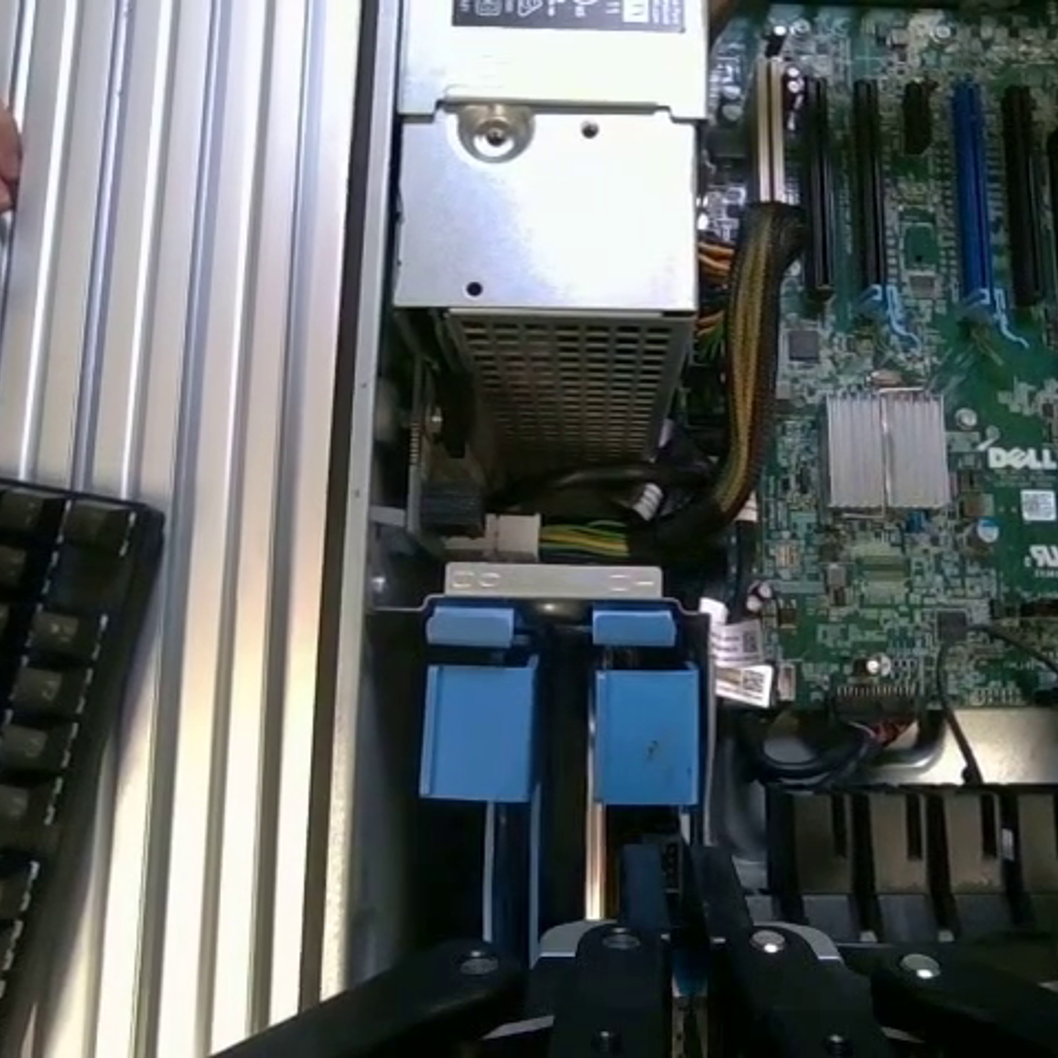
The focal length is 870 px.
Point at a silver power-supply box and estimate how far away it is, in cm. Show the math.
Position in the image: (547, 181)
Endpoints: (398, 232), (696, 238)
Size in pixels = sqrt((696 - 398)**2 + (238 - 232)**2) = 298 px
True size ~ 6.1 cm
Distance from the camera = focal length * true size / size in pixels = 870 * 6.1 / 298 = 17.8 cm
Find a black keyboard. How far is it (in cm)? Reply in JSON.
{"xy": [27, 578], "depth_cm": 29.6}
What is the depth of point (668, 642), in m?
0.17
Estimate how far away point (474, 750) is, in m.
0.17
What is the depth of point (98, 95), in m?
0.36
